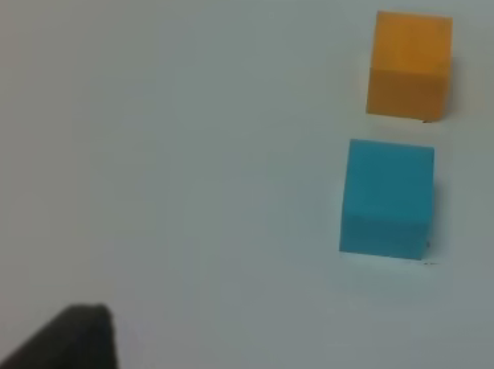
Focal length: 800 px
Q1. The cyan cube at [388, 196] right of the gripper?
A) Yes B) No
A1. A

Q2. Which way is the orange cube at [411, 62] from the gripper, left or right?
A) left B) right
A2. B

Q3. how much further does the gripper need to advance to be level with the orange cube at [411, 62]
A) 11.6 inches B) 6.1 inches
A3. A

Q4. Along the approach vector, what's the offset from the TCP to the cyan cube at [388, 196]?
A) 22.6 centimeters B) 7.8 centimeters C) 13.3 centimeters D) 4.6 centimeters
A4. A

